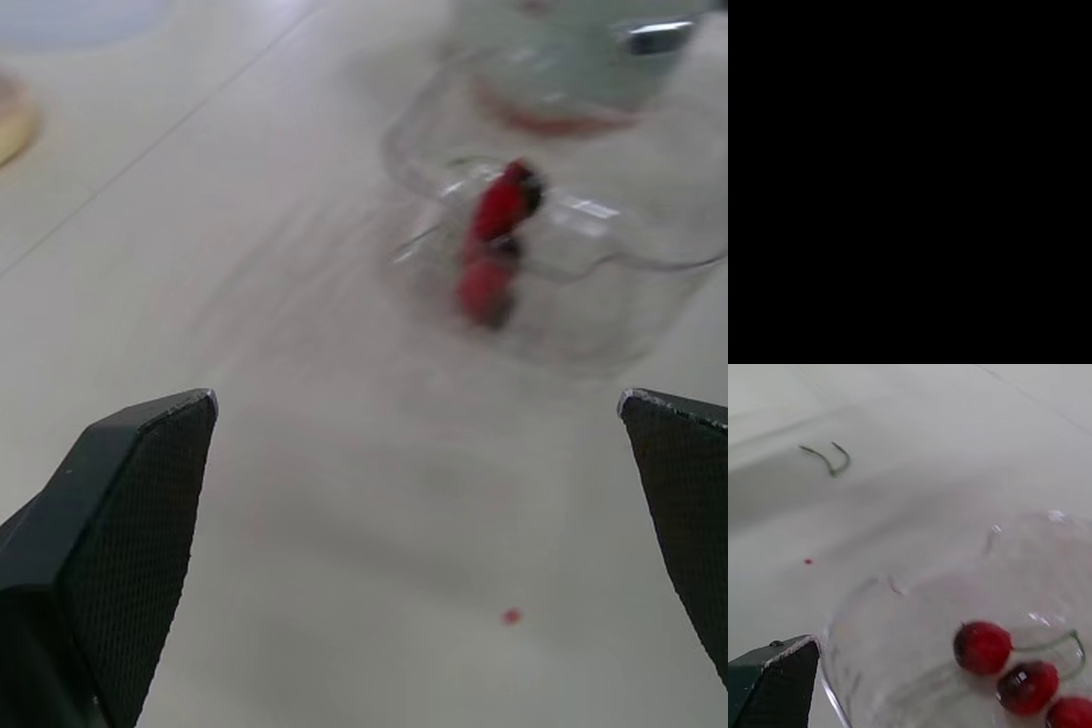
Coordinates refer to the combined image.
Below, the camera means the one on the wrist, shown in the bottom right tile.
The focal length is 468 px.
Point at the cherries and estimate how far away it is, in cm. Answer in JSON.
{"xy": [1029, 687], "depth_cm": 22.4}
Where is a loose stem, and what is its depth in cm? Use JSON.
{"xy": [827, 456], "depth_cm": 39.3}
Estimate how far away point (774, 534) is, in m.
0.34
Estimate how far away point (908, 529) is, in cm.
33.2
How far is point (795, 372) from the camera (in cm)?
48.4
